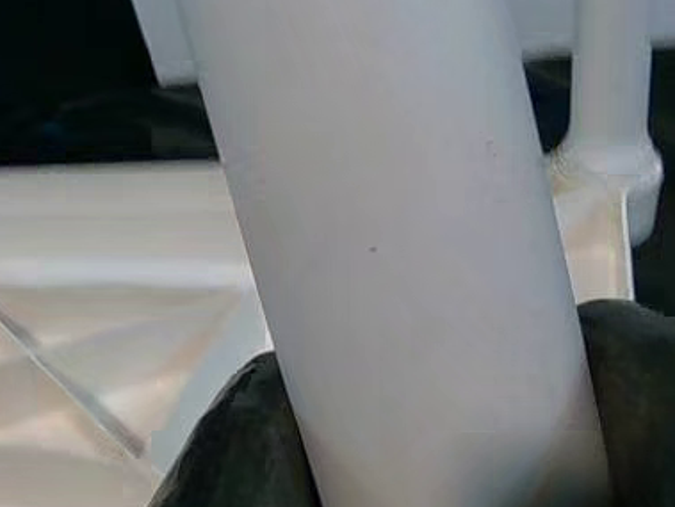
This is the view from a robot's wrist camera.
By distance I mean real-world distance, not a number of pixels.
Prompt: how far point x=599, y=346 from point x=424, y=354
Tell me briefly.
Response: Somewhere around 2.2 cm.

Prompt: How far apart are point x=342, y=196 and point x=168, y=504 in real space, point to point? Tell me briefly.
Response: Roughly 3.3 cm in a straight line.

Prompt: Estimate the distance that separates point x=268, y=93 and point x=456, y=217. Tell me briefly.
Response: Somewhere around 2.3 cm.

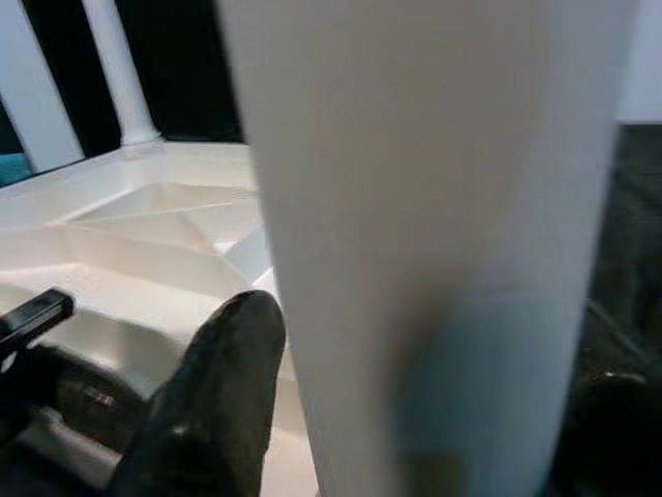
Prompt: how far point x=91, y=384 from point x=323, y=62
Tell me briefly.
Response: Somewhere around 17.0 cm.

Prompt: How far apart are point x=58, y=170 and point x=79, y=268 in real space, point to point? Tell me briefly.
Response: Roughly 20.6 cm in a straight line.

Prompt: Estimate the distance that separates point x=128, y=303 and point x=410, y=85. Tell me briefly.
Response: Somewhere around 28.7 cm.

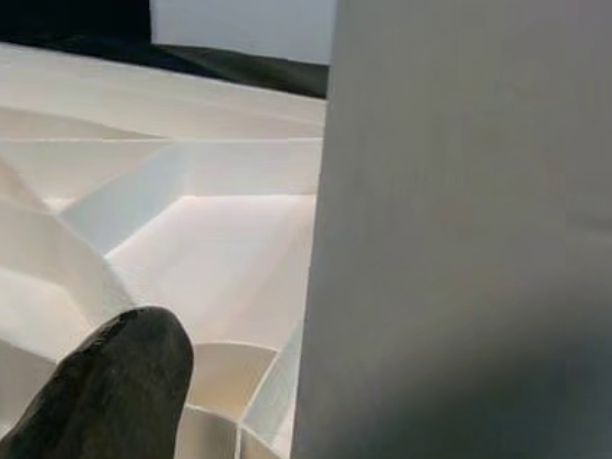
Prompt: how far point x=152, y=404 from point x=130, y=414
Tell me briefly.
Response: Somewhere around 0.6 cm.

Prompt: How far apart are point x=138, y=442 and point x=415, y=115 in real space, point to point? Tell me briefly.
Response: Roughly 5.0 cm in a straight line.

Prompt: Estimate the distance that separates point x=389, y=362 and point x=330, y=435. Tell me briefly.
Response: Somewhere around 1.3 cm.

